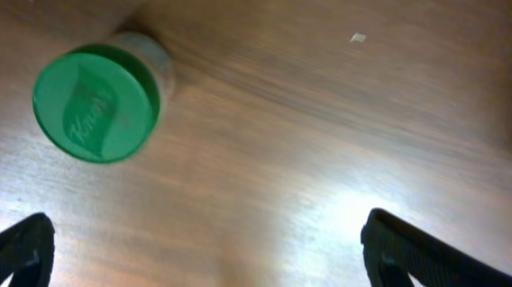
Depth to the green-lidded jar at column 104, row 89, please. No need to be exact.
The depth is 16 cm.

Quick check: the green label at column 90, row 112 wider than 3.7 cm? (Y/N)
N

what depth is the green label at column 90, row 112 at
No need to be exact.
Approximately 16 cm.

